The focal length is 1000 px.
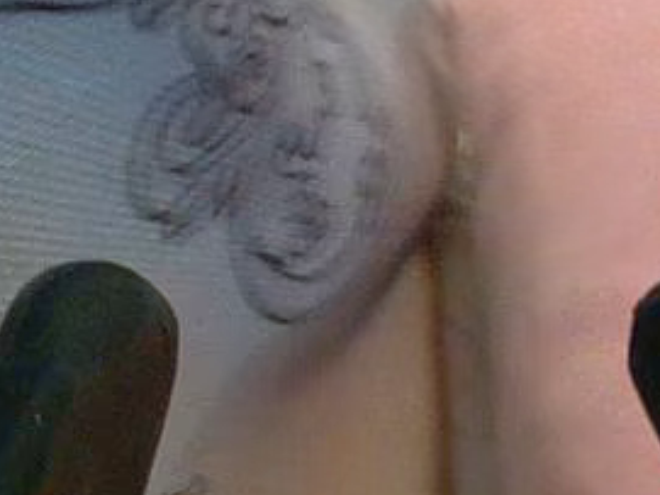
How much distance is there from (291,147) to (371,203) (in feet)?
0.17

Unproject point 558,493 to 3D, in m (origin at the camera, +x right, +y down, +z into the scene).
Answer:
(0.046, 0.049, 0.197)

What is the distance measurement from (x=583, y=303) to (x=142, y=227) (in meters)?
0.11

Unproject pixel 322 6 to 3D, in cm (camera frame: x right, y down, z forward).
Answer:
(-0.2, -5.7, 23.5)

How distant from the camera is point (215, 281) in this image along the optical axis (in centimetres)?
18.4

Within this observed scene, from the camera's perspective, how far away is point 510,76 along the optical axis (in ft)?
1.04

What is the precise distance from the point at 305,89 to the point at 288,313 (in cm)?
5.0

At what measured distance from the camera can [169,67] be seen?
0.16m

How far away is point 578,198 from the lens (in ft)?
0.82

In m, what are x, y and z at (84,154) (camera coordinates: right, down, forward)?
(-0.035, -0.013, 0.140)

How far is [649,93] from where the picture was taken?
0.871 ft

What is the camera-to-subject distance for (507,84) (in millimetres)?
316

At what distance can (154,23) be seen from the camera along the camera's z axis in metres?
0.15

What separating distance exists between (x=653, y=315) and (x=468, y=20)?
10.77 inches

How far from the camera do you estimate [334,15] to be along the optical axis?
24.4 centimetres

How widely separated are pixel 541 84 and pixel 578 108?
24 mm

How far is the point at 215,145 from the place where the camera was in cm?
17.8

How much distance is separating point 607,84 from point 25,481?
24.2 cm
